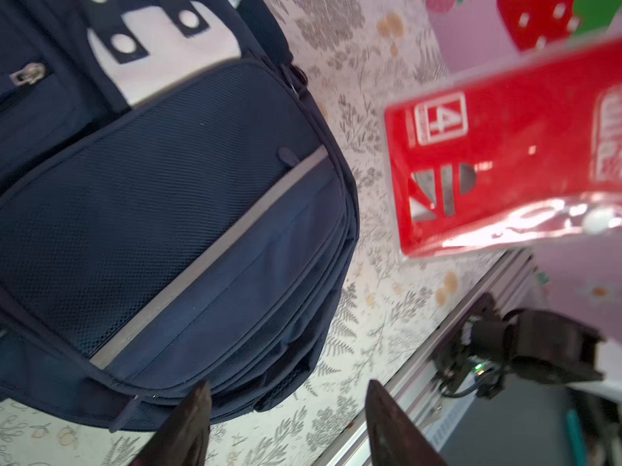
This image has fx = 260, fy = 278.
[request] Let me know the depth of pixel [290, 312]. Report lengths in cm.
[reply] 21.6 centimetres
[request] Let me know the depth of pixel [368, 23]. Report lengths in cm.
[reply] 47.3 centimetres
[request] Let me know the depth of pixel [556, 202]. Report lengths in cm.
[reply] 13.3 centimetres
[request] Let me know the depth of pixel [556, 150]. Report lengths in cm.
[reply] 13.0 centimetres
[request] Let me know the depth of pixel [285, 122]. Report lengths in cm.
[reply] 22.9 centimetres
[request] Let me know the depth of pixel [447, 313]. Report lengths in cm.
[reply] 46.6 centimetres
